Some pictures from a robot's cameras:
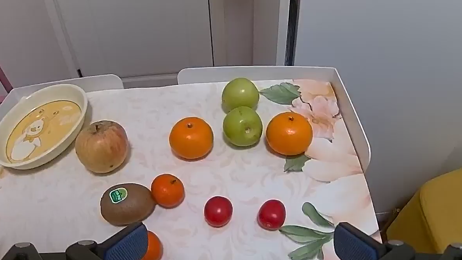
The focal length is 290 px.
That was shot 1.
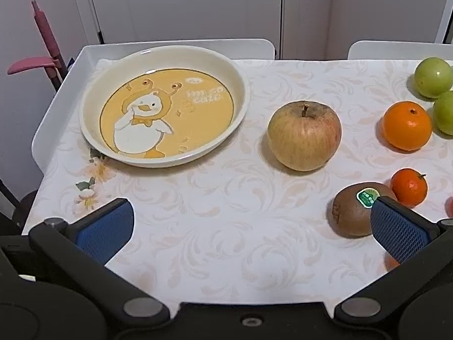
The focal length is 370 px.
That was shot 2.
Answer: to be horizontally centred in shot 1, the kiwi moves right.
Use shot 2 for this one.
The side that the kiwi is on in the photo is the right.
